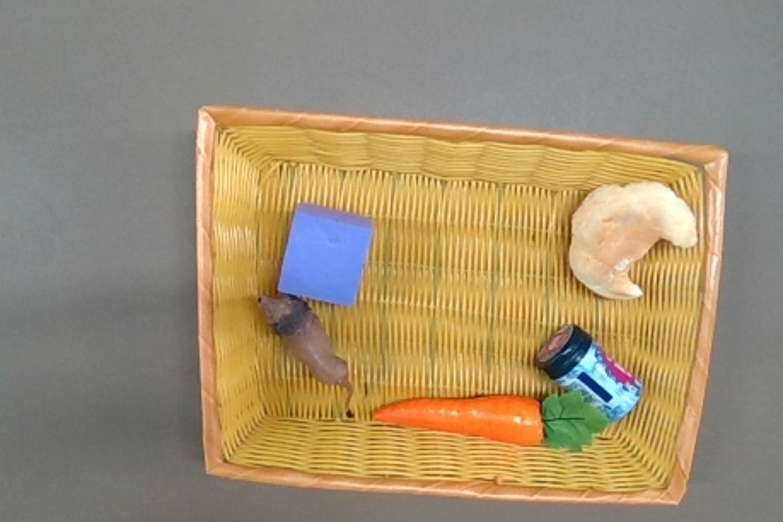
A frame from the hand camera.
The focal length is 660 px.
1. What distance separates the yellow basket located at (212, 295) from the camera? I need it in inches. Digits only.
19.4
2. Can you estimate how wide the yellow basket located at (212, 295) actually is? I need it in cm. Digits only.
39.5
